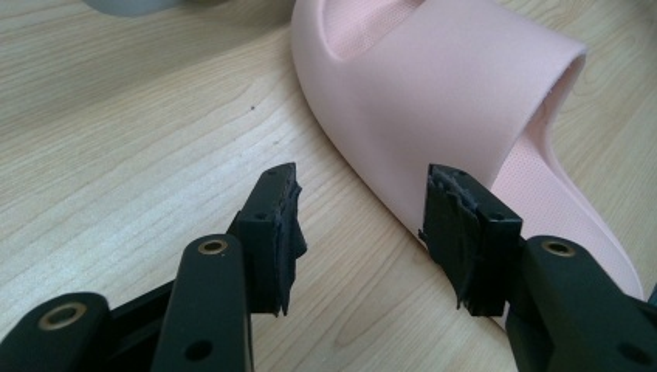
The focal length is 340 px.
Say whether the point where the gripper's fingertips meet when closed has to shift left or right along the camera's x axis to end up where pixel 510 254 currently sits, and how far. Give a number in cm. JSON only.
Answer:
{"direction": "right", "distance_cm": 3.1}

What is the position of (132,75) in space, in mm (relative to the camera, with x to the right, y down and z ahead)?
(-96, -54, 164)

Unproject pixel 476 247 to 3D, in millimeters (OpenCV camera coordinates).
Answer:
(34, 14, 77)

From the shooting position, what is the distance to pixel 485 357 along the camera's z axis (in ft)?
0.560

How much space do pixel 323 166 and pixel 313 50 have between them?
5.9 centimetres

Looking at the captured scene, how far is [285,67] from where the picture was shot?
19.1cm

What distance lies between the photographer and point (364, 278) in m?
0.165

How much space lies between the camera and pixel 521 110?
0.126 m

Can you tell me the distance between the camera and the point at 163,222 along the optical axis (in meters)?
0.147

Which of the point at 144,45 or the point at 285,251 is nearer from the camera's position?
the point at 285,251

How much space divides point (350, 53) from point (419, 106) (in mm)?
61

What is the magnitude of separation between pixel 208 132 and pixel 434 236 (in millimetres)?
120

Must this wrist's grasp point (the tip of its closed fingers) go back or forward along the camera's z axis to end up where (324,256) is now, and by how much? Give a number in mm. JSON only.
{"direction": "forward", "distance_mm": 50}

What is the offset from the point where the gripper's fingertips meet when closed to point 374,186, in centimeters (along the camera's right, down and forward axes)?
(1.3, -0.6, 6.0)

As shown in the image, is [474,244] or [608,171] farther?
[608,171]

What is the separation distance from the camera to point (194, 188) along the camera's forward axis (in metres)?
0.155

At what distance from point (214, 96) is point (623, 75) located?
34.0 cm

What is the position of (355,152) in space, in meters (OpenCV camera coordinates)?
(0.014, -0.016, 0.168)

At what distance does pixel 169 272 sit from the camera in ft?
0.465

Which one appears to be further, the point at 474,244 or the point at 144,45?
the point at 144,45

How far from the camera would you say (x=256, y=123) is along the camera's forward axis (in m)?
0.175

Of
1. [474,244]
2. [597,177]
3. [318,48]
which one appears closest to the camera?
[474,244]

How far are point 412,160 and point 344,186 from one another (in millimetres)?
42

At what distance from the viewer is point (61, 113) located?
0.488 feet

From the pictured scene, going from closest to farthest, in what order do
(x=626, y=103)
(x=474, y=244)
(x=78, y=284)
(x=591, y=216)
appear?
(x=474, y=244) → (x=78, y=284) → (x=591, y=216) → (x=626, y=103)

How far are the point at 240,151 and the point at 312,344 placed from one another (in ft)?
0.319

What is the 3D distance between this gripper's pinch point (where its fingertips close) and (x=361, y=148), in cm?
5.8
